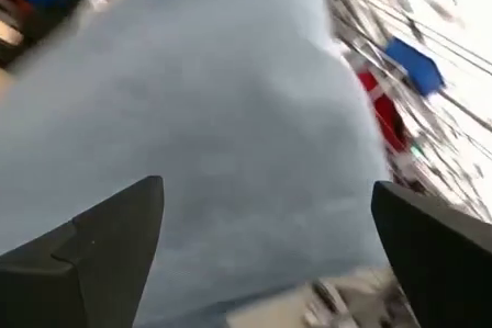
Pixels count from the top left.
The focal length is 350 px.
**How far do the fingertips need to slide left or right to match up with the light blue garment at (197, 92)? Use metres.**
0.033m left

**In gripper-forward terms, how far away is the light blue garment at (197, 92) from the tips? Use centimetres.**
10.0cm

